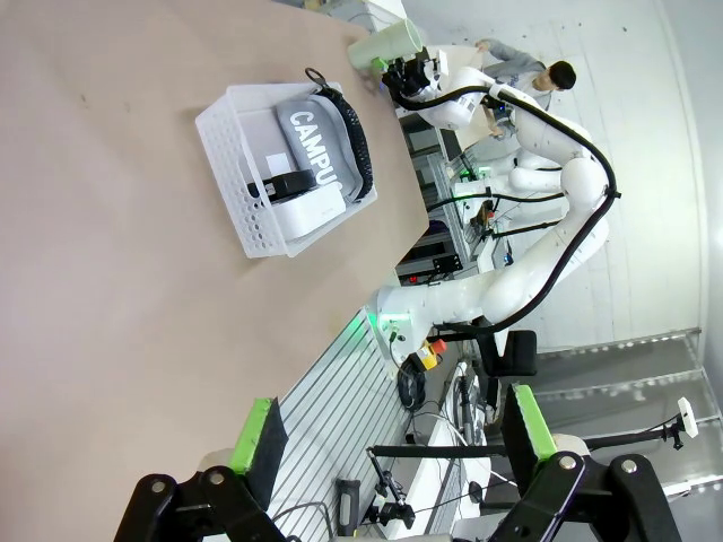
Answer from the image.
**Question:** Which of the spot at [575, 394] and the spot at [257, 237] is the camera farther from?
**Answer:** The spot at [575, 394].

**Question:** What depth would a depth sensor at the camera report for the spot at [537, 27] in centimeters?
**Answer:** ~250.2 cm.

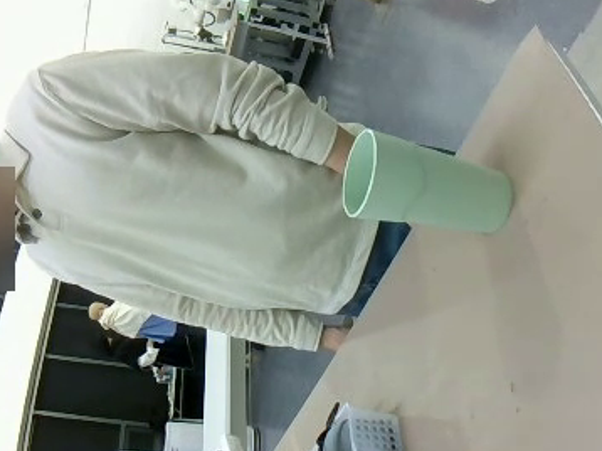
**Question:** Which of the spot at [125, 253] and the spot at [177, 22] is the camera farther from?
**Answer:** The spot at [177, 22].

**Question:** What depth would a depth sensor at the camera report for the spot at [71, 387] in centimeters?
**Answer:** ~613.8 cm.

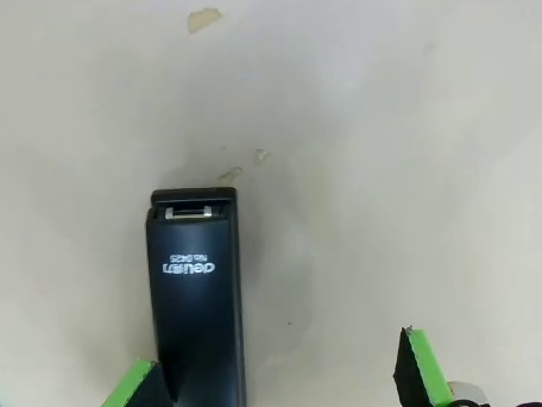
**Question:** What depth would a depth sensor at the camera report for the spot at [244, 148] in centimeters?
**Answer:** ~16.2 cm.

